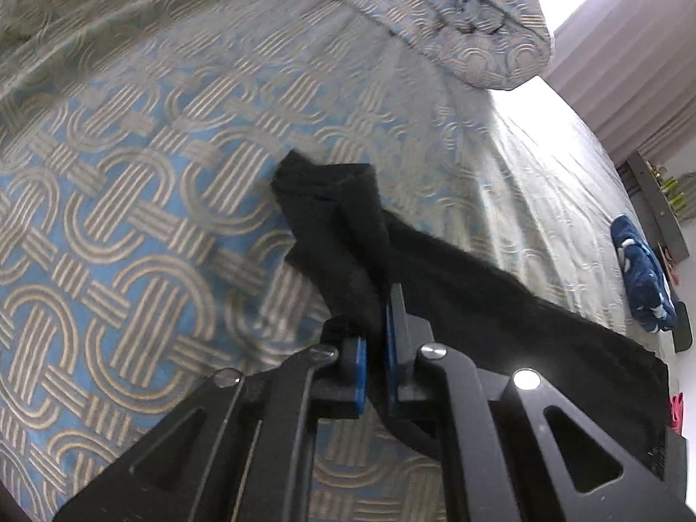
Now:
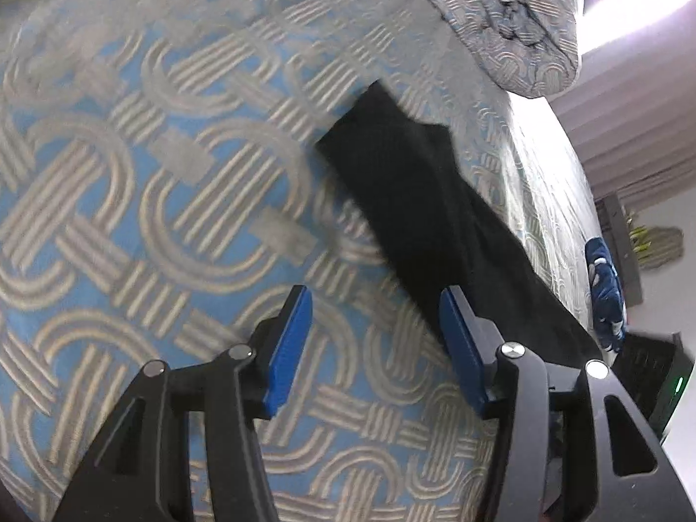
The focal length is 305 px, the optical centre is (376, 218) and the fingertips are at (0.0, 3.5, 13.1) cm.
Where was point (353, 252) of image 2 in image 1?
[273, 356]
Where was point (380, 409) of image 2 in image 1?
[325, 495]
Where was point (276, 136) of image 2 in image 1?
[177, 263]
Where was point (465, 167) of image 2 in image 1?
[426, 206]
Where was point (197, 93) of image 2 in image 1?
[107, 240]
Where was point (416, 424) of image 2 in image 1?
[377, 500]
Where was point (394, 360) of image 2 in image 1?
[335, 451]
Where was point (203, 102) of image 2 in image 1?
[113, 247]
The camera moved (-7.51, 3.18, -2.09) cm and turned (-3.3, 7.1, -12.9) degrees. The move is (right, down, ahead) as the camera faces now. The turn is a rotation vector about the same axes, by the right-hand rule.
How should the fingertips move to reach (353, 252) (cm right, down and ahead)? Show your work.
Match in image 1: (273, 356)
Lens distortion: too large to triangulate
Estimated depth ≈ 16.5 cm
Right of the camera = (x - centre x) * depth / focal length = (353 - 376) * 16.5 / 305 = -1.2 cm
Down from the camera = (y - centre y) * depth / focal length = (252 - 218) * 16.5 / 305 = 1.8 cm
Offset = (right, down, depth) - fingertips = (-1.2, 1.8, 16.5) - (0.0, 3.5, 13.1) = (-1.2, -1.7, 3.4) cm
Between the fingers? no
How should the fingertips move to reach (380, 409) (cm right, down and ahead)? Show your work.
Match in image 1: (325, 495)
Lens distortion: too large to triangulate
Estimated depth ≈ 13.8 cm
Right of the camera ≈ 0.2 cm
Down from the camera ≈ 10.1 cm
Offset = (right, down, depth) - fingertips = (0.2, 10.1, 13.8) - (0.0, 3.5, 13.1) = (0.2, 6.6, 0.7) cm
Between the fingers? no
